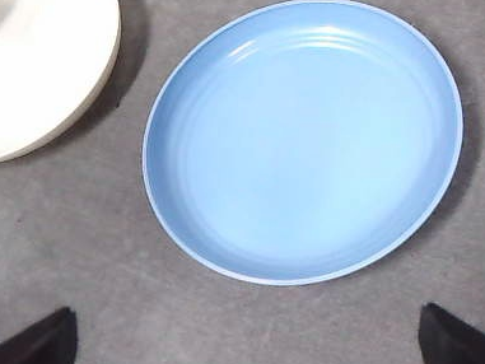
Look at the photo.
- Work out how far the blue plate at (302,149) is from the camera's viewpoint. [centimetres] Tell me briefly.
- I'd say 37.1 cm.
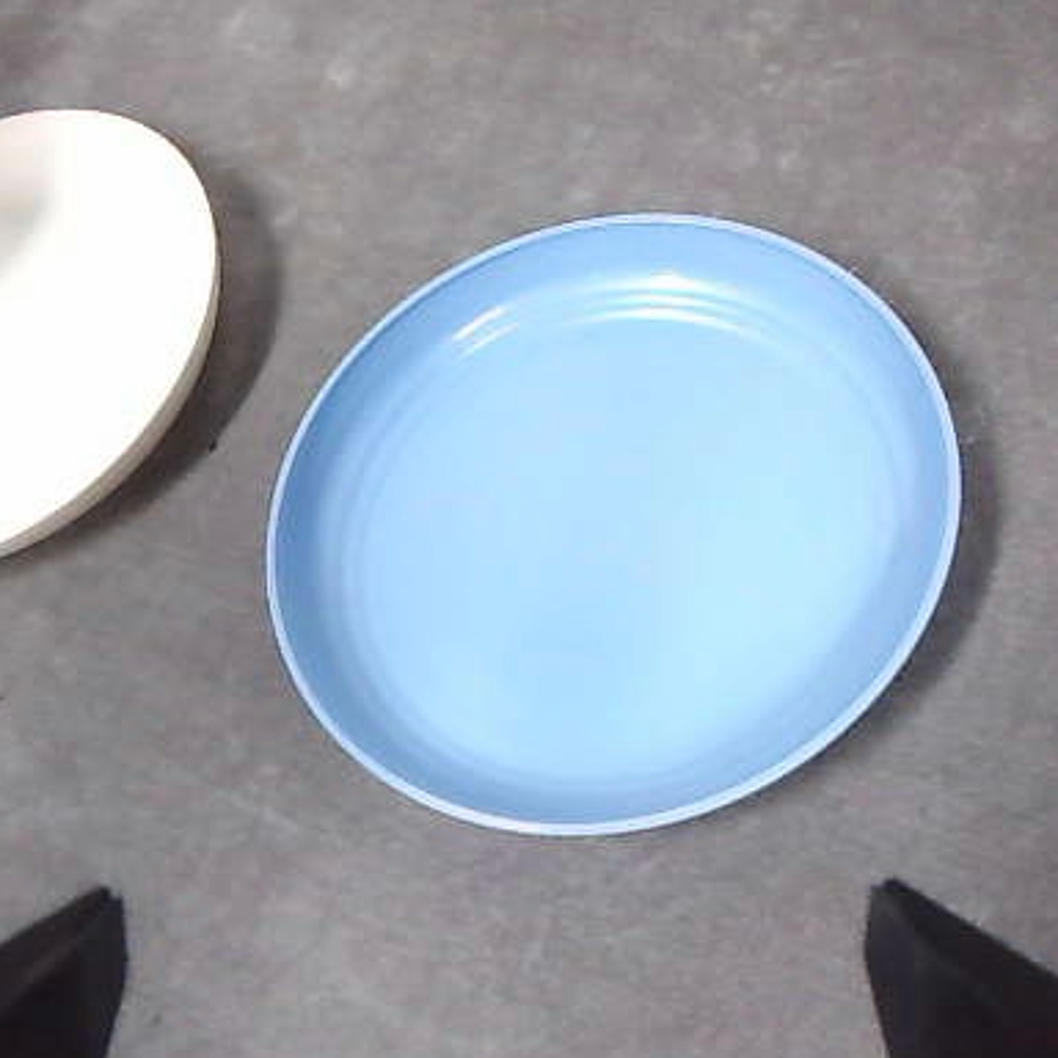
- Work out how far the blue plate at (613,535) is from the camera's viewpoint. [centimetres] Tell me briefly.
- I'd say 37.1 cm.
